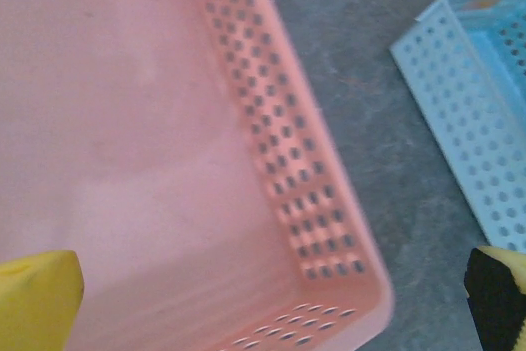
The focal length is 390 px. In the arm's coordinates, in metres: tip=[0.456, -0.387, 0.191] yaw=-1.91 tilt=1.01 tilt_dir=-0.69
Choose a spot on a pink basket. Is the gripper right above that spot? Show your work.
Pink basket: at (138, 129)
Spot straight below the gripper: (138, 300)
Gap right in the picture: about -0.015 m
Gap up in the picture: about 0.105 m
Picture right, in the arm's axes = (cos(yaw), sin(yaw)) = (cos(-1.91), sin(-1.91)) = (-0.333, -0.943)
Picture up, in the arm's axes = (-sin(yaw), cos(yaw)) = (0.943, -0.333)
Move = gap right * picture right + gap up * picture up = -0.015 * (-0.333, -0.943) + 0.105 * (0.943, -0.333) = (0.104, -0.021) m
New position = tip + move = (0.456, -0.387) + (0.104, -0.021) = (0.560, -0.408) m
Distance to move = sqrt(0.104^2 + (-0.021)^2) = 0.106 m
Lined up (within 0.02 m)? 0.106 >= 0.02, so no
